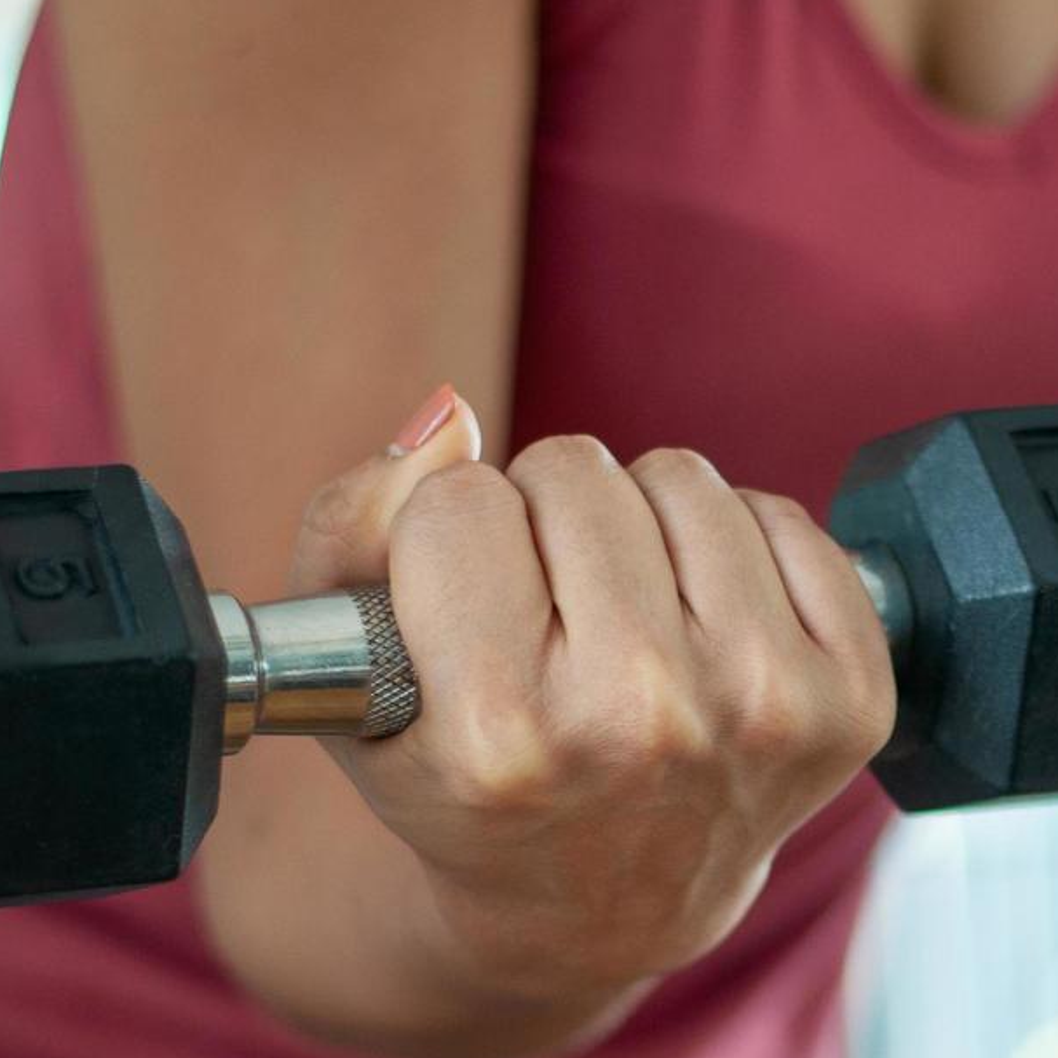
Find the distance between the dumbbell and the camera. I need it in m. Reply in plain English.
=> The photo places the dumbbell at a depth of 0.557 m.
the depth at the chrome dumbbell handle (m)? Reply in plain English.
=> The depth of the chrome dumbbell handle is 0.582 m.
